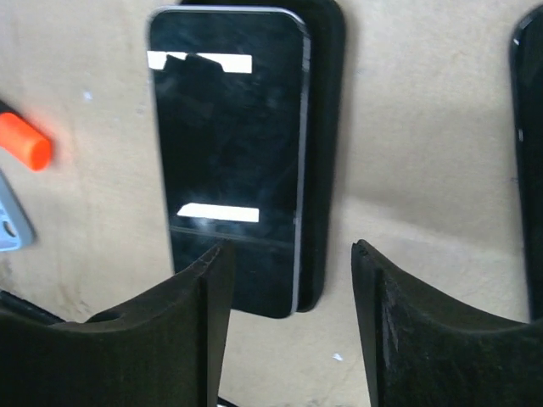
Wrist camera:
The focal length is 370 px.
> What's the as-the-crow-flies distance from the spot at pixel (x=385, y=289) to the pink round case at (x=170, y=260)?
This image doesn't seem to have a pink round case in it.
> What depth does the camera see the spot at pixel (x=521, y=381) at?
approx. 1.6in
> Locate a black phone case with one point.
(x=325, y=127)
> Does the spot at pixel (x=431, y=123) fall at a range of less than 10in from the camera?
yep
